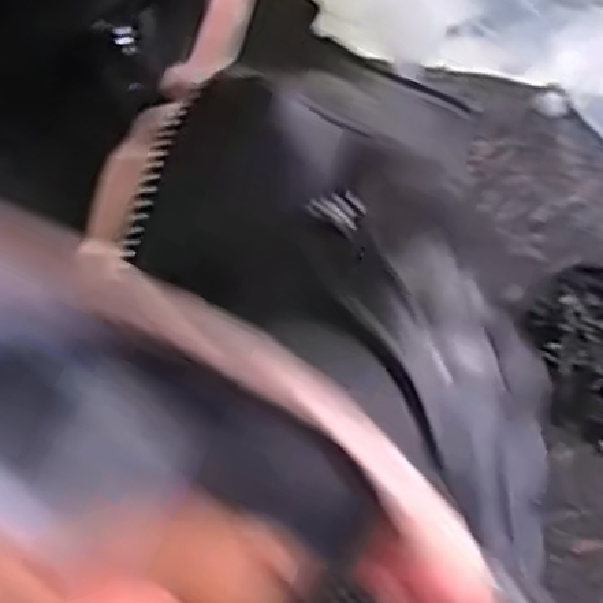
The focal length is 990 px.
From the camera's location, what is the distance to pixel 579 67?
492mm

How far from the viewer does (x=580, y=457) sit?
0.384 metres

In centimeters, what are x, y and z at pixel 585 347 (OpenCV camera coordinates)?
(11.8, 1.9, 40.0)

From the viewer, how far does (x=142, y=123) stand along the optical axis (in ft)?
1.280

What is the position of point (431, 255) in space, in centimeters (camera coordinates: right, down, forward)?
(4.2, -1.5, 31.6)

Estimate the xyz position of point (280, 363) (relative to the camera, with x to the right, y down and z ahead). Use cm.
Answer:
(-0.2, 0.8, 13.1)

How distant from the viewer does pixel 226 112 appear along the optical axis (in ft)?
1.283

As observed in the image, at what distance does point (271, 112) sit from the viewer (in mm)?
389

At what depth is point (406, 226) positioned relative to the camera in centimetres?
33.4

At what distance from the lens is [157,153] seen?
1.249 feet

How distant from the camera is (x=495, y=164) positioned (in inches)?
18.07

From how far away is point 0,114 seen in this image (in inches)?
18.39
